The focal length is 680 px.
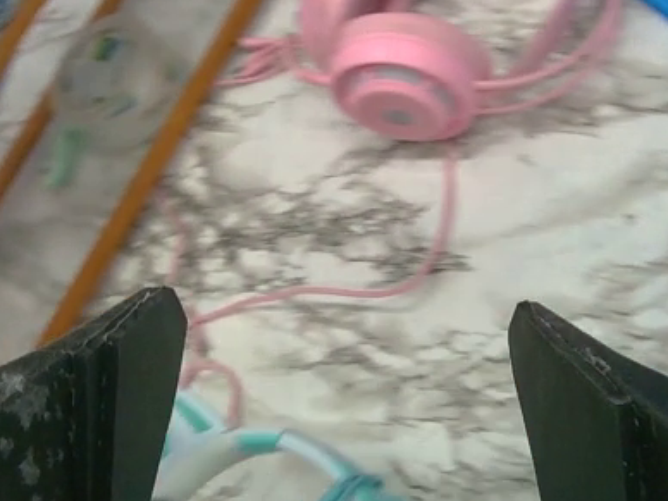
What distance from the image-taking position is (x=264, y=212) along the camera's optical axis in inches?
21.04

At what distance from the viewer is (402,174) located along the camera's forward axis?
49.1 centimetres

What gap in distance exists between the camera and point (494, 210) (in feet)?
1.479

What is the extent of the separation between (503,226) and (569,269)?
0.052 meters

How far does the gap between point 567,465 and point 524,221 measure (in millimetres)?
348

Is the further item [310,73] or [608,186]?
[310,73]

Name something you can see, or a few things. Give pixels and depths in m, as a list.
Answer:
- pink headphones (408, 73): 0.408 m

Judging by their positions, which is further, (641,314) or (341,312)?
(341,312)

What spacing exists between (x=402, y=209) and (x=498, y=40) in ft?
0.480

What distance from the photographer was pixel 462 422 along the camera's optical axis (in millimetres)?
417

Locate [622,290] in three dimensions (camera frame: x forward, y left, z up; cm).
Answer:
(39.9, -17.4, -2.4)

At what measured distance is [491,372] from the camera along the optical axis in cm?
41.9

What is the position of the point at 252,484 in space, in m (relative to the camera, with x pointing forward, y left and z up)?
(0.466, 0.055, -0.159)

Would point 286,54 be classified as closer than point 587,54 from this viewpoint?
No

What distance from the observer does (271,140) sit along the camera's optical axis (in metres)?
0.555

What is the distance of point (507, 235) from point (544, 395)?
0.333 metres

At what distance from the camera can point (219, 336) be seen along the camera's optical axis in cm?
51.6

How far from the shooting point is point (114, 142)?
59.8 cm
